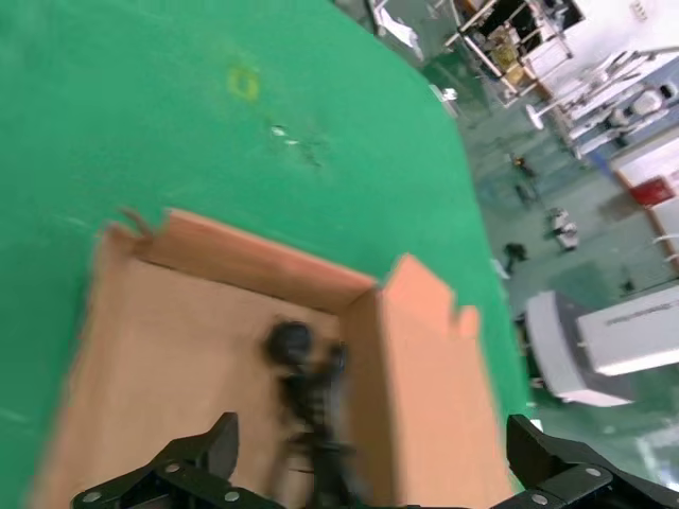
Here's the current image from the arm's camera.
range to the box floor located at <159, 339> - 26.4 cm
distance camera to the spot at pixel <199, 56> - 40.7 cm
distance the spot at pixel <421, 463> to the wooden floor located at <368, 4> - Not in view
nearer to lens (the spot at pixel <524, 124> / the spot at pixel <218, 330>) - The spot at pixel <218, 330>
